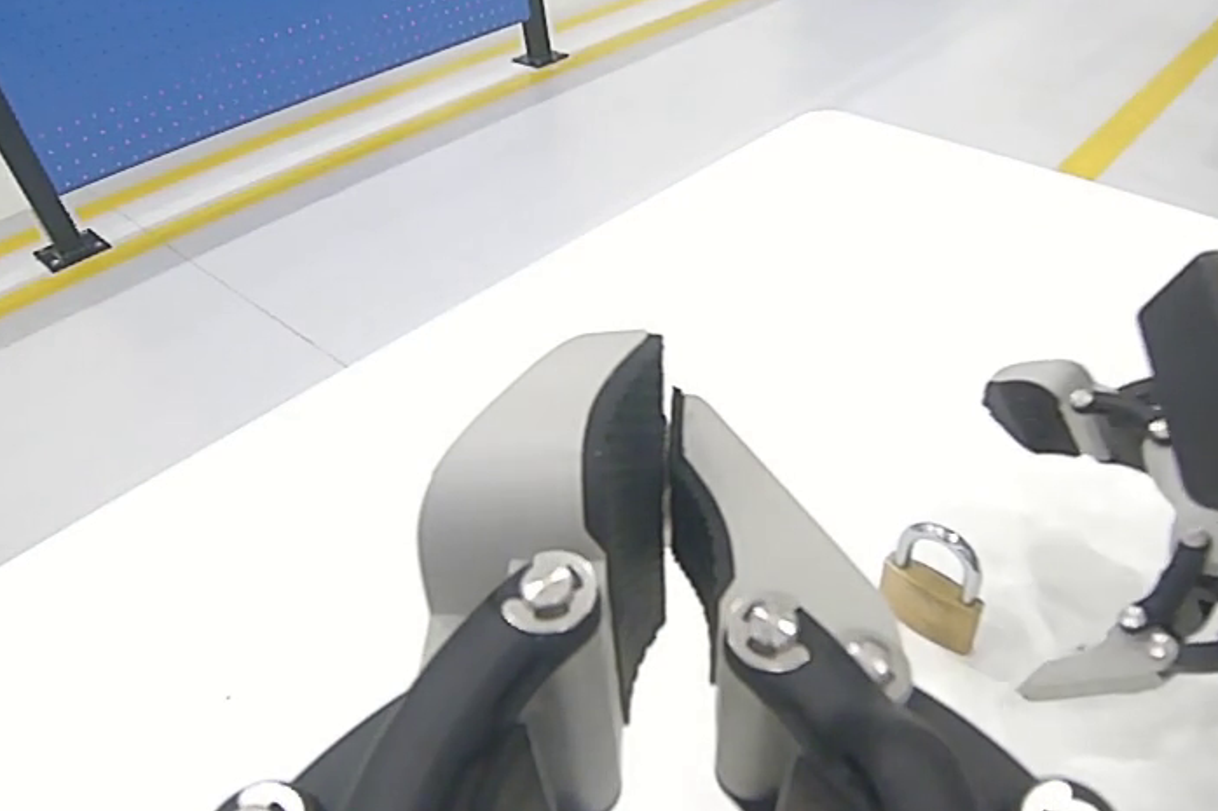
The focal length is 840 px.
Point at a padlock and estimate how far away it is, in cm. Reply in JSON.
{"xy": [932, 581], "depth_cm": 35.6}
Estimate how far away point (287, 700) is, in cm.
36.4
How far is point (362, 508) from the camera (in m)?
0.45
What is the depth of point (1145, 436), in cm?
32.8
